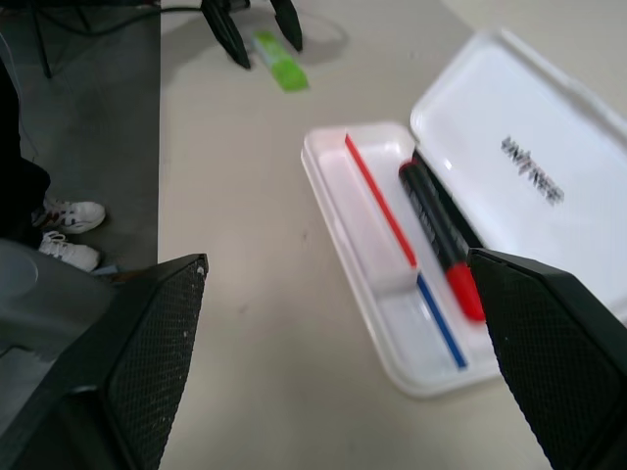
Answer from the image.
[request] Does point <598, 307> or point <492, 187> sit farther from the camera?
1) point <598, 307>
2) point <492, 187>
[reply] 2)
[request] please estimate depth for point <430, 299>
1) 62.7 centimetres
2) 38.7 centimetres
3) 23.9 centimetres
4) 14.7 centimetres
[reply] 3)
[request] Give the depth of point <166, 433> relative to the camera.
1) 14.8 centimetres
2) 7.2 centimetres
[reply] 2)
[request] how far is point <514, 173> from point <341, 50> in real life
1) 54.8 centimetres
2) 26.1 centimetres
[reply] 2)
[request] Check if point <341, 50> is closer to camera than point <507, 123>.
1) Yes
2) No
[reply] 2)
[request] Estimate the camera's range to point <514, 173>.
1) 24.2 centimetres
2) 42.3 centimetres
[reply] 1)
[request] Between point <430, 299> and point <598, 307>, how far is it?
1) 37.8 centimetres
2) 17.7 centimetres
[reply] 2)
